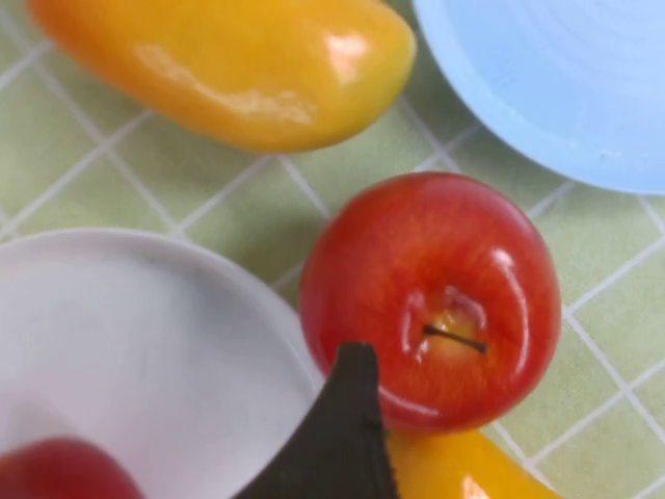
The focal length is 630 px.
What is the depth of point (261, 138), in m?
0.19
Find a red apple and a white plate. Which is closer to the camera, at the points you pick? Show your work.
Red apple: pixel (430, 270), depth ≈ 17.1 cm
White plate: pixel (143, 347), depth ≈ 23.7 cm
Depths: 17.1 < 23.7
Answer: red apple
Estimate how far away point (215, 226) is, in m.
0.23
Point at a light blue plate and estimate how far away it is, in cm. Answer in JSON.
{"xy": [562, 77], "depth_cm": 22.9}
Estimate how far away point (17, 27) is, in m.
0.23
